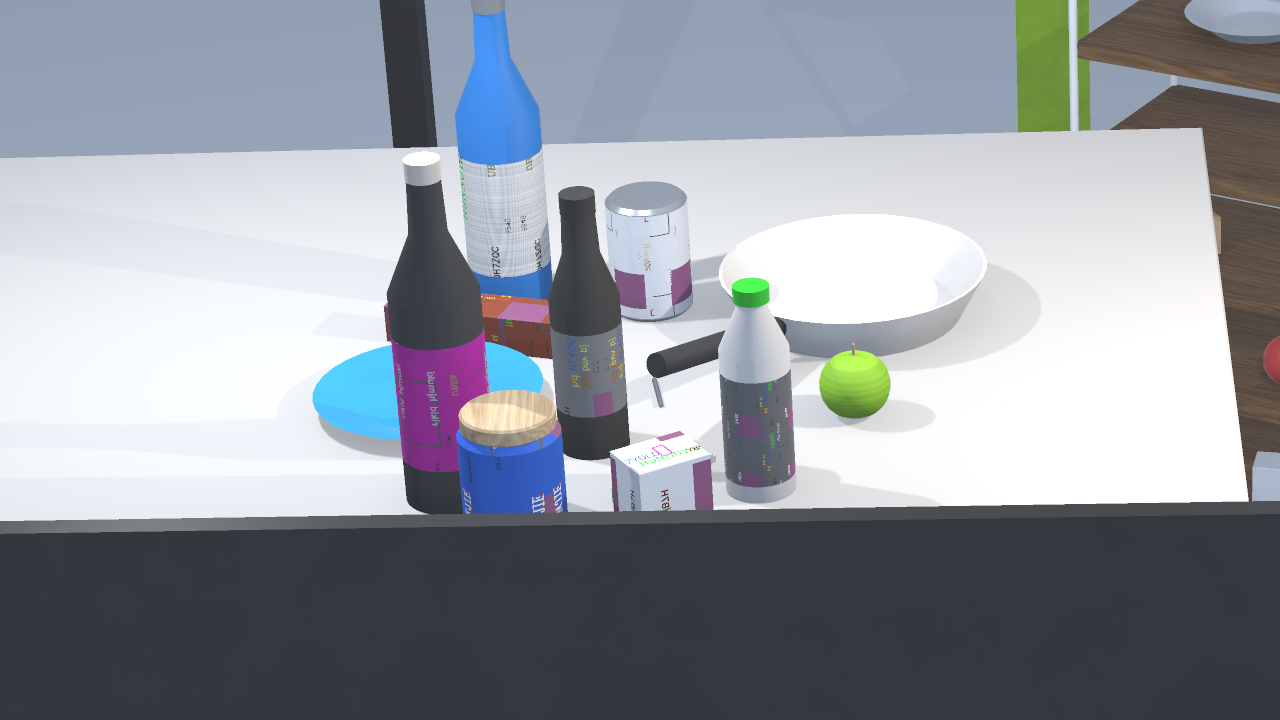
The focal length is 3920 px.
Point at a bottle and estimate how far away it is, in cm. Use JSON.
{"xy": [756, 399], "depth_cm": 315.9}
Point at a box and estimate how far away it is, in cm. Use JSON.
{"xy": [662, 475], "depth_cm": 311.2}
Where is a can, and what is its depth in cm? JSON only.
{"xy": [649, 250], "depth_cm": 349.8}
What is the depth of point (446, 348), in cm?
315.0
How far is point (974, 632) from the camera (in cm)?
283.8
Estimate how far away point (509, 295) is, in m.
3.551
